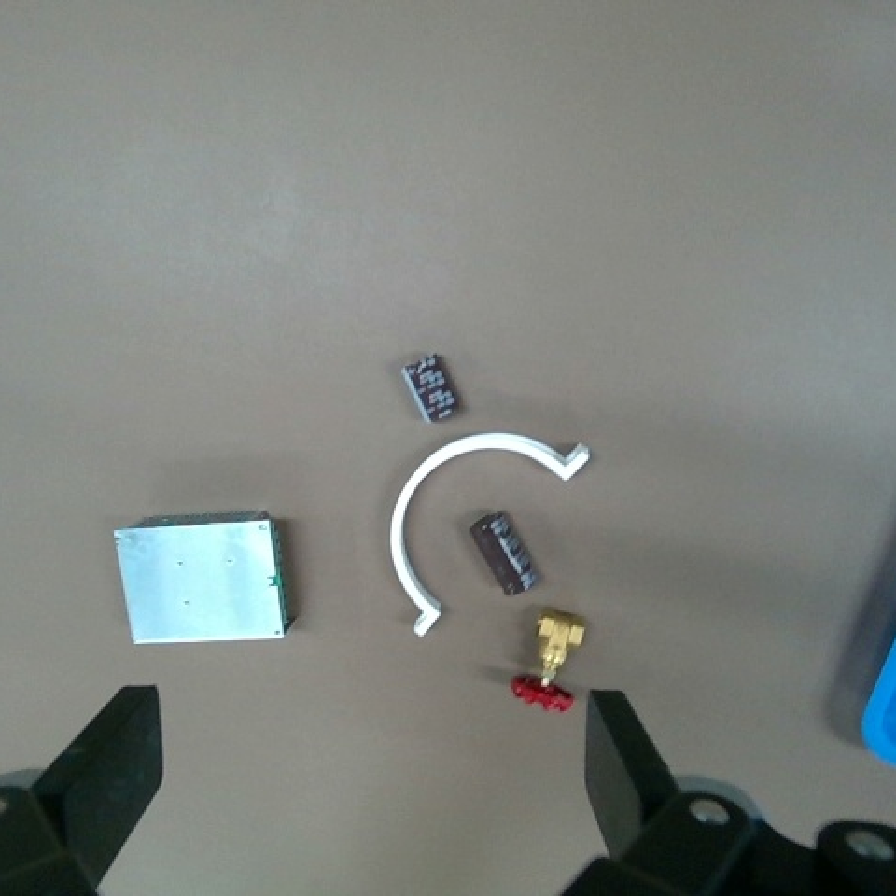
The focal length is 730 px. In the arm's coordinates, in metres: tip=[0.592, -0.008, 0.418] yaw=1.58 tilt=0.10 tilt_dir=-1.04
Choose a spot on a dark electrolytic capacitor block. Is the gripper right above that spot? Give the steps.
Dark electrolytic capacitor block: at (493, 532)
Going straight down, the gripper lands at: (452, 460)
Offset right in the image ≈ 0.033 m
Offset up in the image ≈ -0.054 m
Image right, in the arm's axes = (cos(yaw), sin(yaw)) = (cos(1.58), sin(1.58)) = (-0.009, 1.000)
Image up, in the arm's axes = (-sin(yaw), cos(yaw)) = (-1.000, -0.009)
Move = offset right · image right + offset up · image up = 0.033 · (-0.009, 1.000) + (-0.054) · (-1.000, -0.009) = (0.054, 0.033) m
New position = tip + move = (0.592, -0.008) + (0.054, 0.033) = (0.646, 0.025) m
Length of the move = √(0.054² + 0.033²) = 0.063 m
Lined up (within 0.02 m)? 0.063 ≥ 0.02, so no
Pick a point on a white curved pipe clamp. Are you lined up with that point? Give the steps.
White curved pipe clamp: at (564, 467)
Going straight down, the gripper lands at: (452, 460)
Offset right in the image ≈ 0.086 m
Offset up in the image ≈ -0.003 m
Image right, in the arm's axes = (cos(yaw), sin(yaw)) = (cos(1.58), sin(1.58)) = (-0.009, 1.000)
Image up, in the arm's axes = (-sin(yaw), cos(yaw)) = (-1.000, -0.009)
Move = offset right · image right + offset up · image up = 0.086 · (-0.009, 1.000) + (-0.003) · (-1.000, -0.009) = (0.002, 0.086) m
New position = tip + move = (0.592, -0.008) + (0.002, 0.086) = (0.594, 0.078) m
Length of the move = √(0.002² + 0.086²) = 0.086 m
Lined up (within 0.02 m)? 0.086 ≥ 0.02, so no
